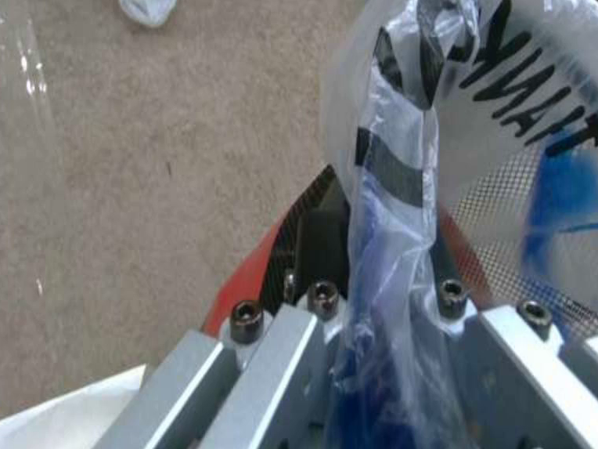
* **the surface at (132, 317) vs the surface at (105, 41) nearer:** The surface at (132, 317).
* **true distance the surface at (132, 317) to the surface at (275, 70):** 32 centimeters.
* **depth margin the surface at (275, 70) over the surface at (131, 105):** 9 centimeters.
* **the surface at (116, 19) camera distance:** 50 centimeters.
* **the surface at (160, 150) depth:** 46 centimeters.
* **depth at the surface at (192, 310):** 42 centimeters.
